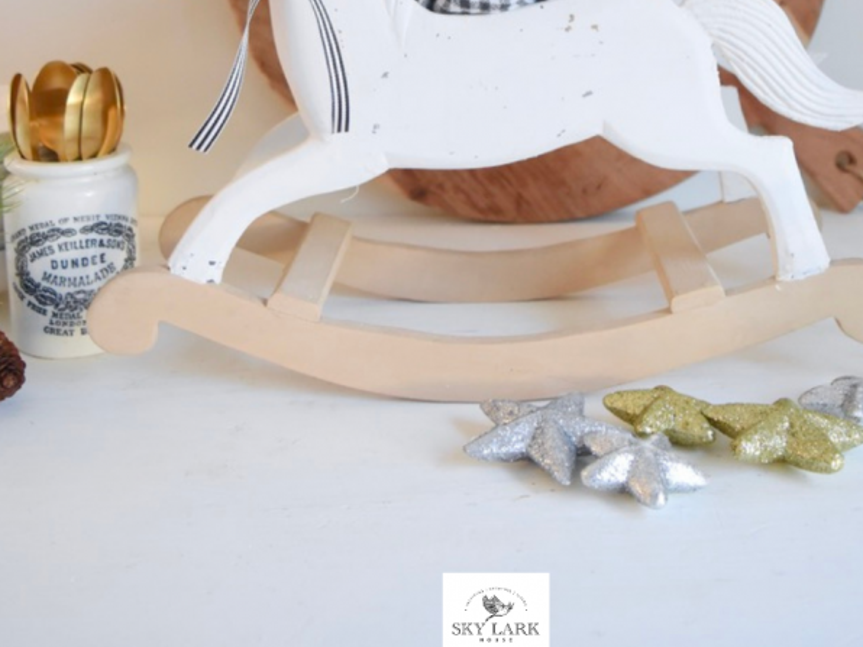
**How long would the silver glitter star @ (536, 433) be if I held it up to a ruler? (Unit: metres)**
0.069 m

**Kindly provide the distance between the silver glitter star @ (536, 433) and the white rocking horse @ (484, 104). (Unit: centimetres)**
16.5 cm

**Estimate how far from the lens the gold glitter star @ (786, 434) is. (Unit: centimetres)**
87.5 cm

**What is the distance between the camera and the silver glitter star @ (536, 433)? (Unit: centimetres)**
87.7 cm

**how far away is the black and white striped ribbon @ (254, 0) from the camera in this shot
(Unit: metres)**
0.916 m

